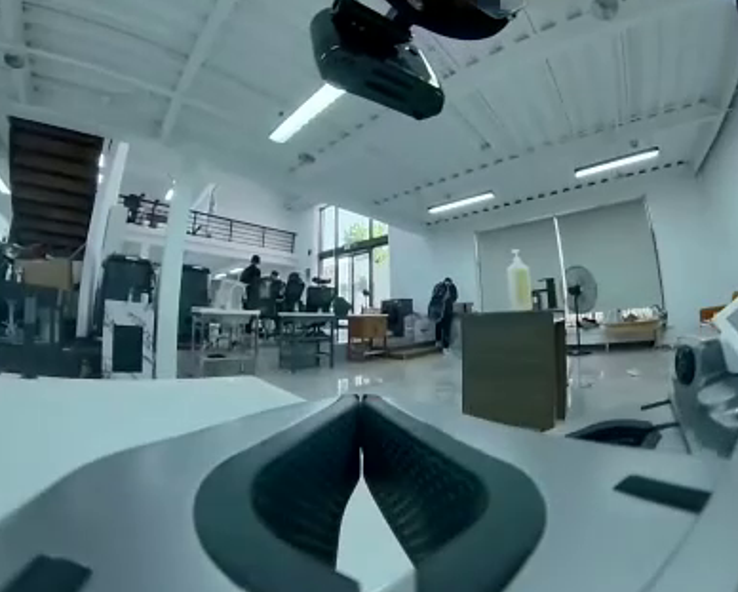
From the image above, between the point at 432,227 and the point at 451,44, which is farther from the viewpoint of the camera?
the point at 432,227

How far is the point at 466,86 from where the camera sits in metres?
2.072

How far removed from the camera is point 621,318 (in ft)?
13.362

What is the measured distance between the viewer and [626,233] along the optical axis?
13.468ft

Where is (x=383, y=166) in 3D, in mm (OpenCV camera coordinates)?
(220, -1883, 3913)

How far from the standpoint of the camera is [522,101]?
242.9 cm

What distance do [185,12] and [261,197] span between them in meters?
4.496

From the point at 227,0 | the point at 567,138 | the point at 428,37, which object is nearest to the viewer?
the point at 227,0

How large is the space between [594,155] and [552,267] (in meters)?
2.317

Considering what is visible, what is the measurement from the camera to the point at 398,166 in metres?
3.920

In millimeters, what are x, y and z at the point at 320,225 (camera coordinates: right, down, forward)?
(-1039, -1498, 5951)

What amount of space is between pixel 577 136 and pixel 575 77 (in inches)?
46.71

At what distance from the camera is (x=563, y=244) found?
189.88 inches

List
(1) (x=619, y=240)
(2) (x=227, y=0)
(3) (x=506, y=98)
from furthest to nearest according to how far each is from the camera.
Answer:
1. (1) (x=619, y=240)
2. (3) (x=506, y=98)
3. (2) (x=227, y=0)

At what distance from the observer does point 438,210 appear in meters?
4.918

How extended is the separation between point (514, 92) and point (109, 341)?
4527 millimetres

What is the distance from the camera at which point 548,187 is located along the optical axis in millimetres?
4438

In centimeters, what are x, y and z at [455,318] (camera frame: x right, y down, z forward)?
(169.2, 46.7, 557.4)

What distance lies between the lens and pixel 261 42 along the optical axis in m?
1.719

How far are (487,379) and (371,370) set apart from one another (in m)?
2.685

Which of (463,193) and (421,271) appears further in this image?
(421,271)

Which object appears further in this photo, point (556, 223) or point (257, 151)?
point (556, 223)

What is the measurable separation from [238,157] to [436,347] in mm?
4780
